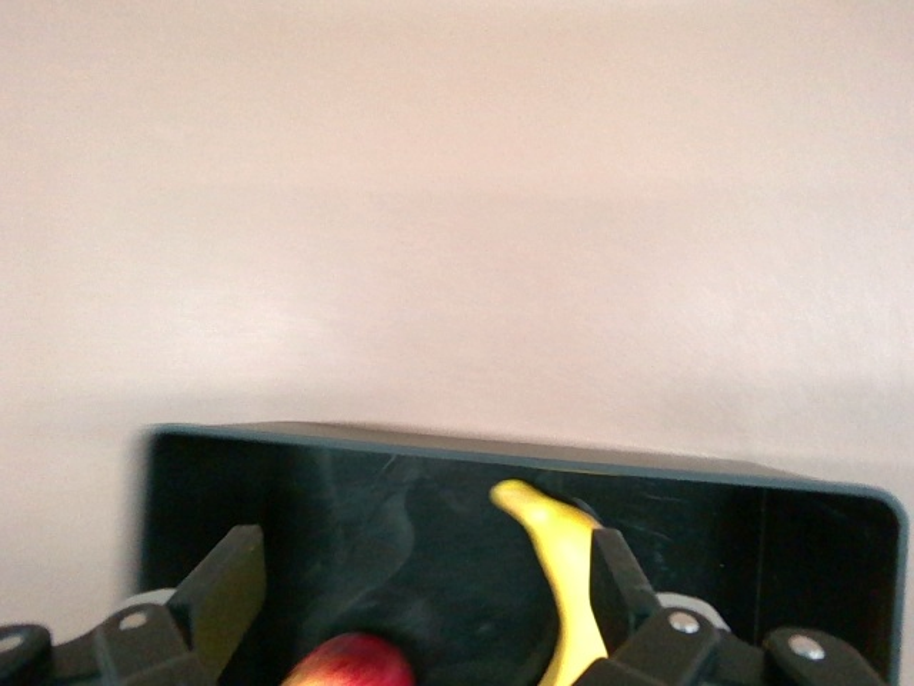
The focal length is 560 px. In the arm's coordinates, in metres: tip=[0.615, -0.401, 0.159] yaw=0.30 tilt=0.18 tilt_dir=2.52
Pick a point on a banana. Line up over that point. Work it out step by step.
Banana: pixel (561, 565)
Where the gripper would land: (475, 469)
Error right in the image ≈ 0.048 m
Error up in the image ≈ -0.045 m
Image right, in the arm's axes = (cos(yaw), sin(yaw)) = (cos(0.30), sin(0.30)) = (0.955, 0.296)
Image up, in the arm's axes = (-sin(yaw), cos(yaw)) = (-0.296, 0.955)
Move = error right · image right + error up · image up = 0.048 · (0.955, 0.296) + (-0.045) · (-0.296, 0.955) = (0.059, -0.029) m
Goal = tip + move = (0.615, -0.401) + (0.059, -0.029) = (0.674, -0.430) m
Length of the move = √(0.059² + (-0.029)²) = 0.066 m
Lined up to begin with (within 0.02 m)? 0.066 ≥ 0.02, so no
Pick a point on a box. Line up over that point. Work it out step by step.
Box: pixel (227, 478)
Where the gripper would land: (475, 469)
Error right in the image ≈ -0.133 m
Error up in the image ≈ 0.001 m
Image right, in the arm's axes = (cos(yaw), sin(yaw)) = (cos(0.30), sin(0.30)) = (0.955, 0.296)
Image up, in the arm's axes = (-sin(yaw), cos(yaw)) = (-0.296, 0.955)
Move = error right · image right + error up · image up = -0.133 · (0.955, 0.296) + 0.001 · (-0.296, 0.955) = (-0.127, -0.038) m
Goal = tip + move = (0.615, -0.401) + (-0.127, -0.038) = (0.488, -0.439) m
Length of the move = √((-0.127)² + (-0.038)²) = 0.133 m
Lined up to begin with (within 0.02 m)? 0.133 ≥ 0.02, so no
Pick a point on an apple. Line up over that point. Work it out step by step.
Apple: pixel (349, 663)
Where the gripper would land: (475, 469)
Error right in the image ≈ -0.065 m
Error up in the image ≈ -0.096 m
Image right, in the arm's axes = (cos(yaw), sin(yaw)) = (cos(0.30), sin(0.30)) = (0.955, 0.296)
Image up, in the arm's axes = (-sin(yaw), cos(yaw)) = (-0.296, 0.955)
Move = error right · image right + error up · image up = -0.065 · (0.955, 0.296) + (-0.096) · (-0.296, 0.955) = (-0.034, -0.111) m
Goal = tip + move = (0.615, -0.401) + (-0.034, -0.111) = (0.581, -0.512) m
Length of the move = √((-0.034)² + (-0.111)²) = 0.116 m
Lined up to begin with (within 0.02 m)? 0.116 ≥ 0.02, so no
